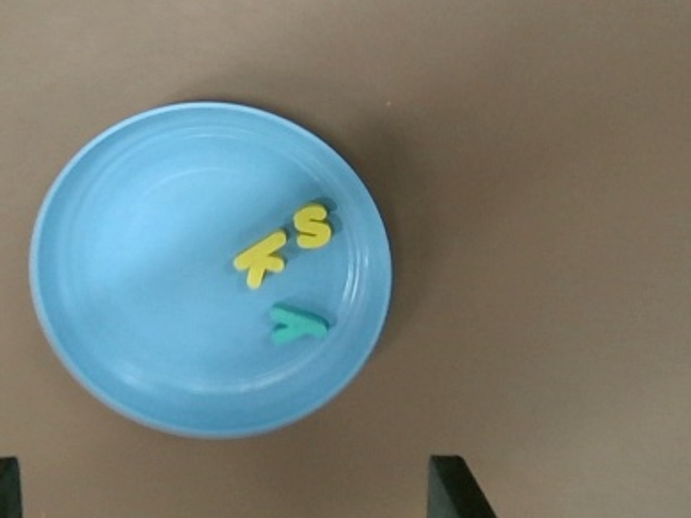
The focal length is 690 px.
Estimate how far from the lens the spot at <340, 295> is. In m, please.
The z-distance from the camera to the spot at <340, 295> is 0.404 m.
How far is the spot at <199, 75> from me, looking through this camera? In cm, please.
The spot at <199, 75> sits 36.0 cm from the camera.
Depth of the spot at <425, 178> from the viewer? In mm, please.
The camera sees the spot at <425, 178> at a depth of 393 mm.
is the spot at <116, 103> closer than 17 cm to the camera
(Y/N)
N
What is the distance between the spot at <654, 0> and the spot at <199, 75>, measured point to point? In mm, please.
distance from the spot at <654, 0> to the spot at <199, 75> is roughly 245 mm
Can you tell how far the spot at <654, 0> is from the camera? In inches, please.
The depth of the spot at <654, 0> is 14.7 in.
